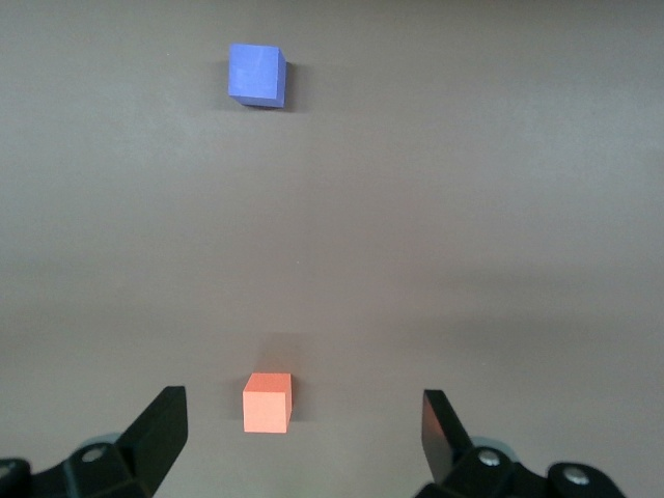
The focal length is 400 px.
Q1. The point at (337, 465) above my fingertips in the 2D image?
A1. No.

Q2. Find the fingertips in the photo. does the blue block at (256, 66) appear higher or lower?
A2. Higher.

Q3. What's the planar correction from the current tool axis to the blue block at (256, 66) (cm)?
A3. Left: 8.0 cm, up: 24.3 cm.

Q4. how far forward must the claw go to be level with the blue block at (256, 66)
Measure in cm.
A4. About 34.9 cm.

